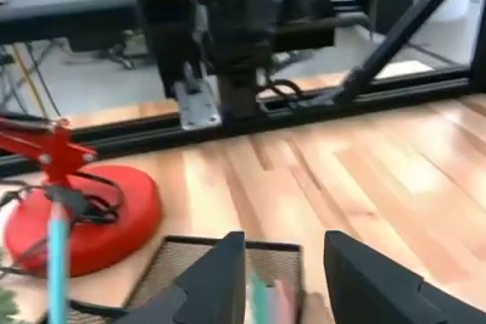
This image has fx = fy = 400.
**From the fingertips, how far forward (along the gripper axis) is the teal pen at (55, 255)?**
Around 61 mm to go.

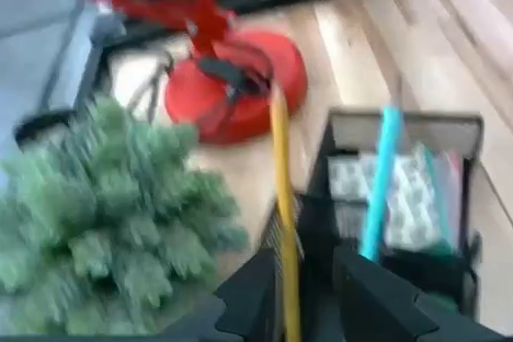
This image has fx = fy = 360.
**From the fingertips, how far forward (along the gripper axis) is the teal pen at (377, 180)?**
Around 44 mm to go.

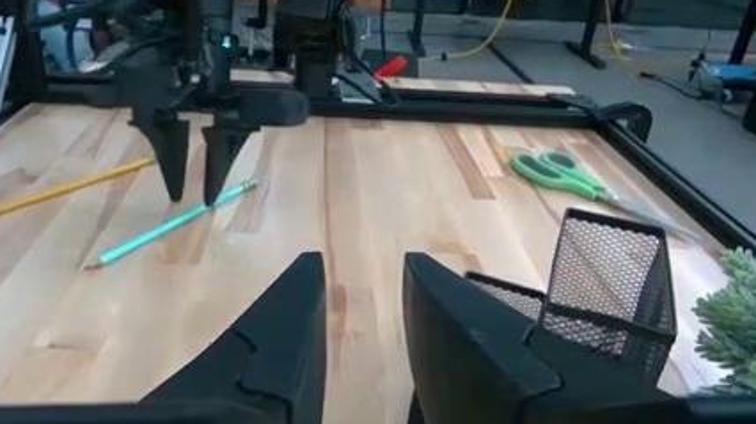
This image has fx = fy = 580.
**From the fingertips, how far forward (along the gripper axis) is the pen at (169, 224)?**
Around 344 mm to go.

